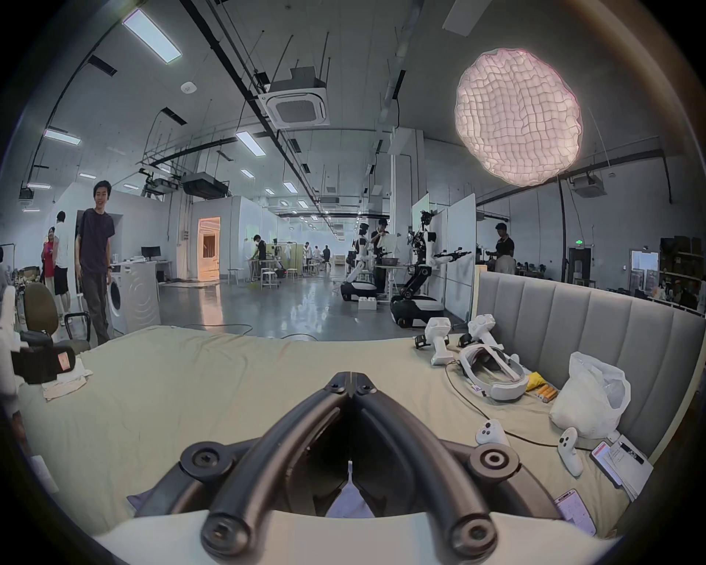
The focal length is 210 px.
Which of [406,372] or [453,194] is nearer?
[406,372]

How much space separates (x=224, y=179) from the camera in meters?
5.744

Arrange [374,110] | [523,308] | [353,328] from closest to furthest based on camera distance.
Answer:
1. [523,308]
2. [353,328]
3. [374,110]

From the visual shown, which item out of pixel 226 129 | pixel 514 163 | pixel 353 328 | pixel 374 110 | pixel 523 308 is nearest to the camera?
pixel 523 308

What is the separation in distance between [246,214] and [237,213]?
347mm

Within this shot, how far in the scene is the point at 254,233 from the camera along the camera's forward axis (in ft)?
22.545

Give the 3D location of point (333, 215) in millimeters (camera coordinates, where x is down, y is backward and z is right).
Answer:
(-2276, -6832, -662)

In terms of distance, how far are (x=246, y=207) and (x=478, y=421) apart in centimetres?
777.6

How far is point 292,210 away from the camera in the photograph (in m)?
7.129

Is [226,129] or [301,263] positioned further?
[301,263]

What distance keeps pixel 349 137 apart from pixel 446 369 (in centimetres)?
695.2

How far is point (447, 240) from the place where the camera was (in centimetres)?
322.7

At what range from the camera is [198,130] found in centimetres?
340.3

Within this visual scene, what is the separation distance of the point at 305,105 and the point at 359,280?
3369 mm

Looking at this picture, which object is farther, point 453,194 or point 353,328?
point 453,194

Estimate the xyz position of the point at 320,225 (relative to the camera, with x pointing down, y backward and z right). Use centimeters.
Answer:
(-195.2, -690.3, -113.1)

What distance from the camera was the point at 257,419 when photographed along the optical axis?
0.421 meters

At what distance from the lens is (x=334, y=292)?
194.56 inches

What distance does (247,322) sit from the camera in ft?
8.464

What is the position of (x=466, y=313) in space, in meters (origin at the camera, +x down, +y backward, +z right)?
(0.418, -2.533, 1.530)

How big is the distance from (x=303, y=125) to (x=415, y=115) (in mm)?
3379

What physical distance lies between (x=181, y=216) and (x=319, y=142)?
5.379 m

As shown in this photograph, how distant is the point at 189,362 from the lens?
2.035ft
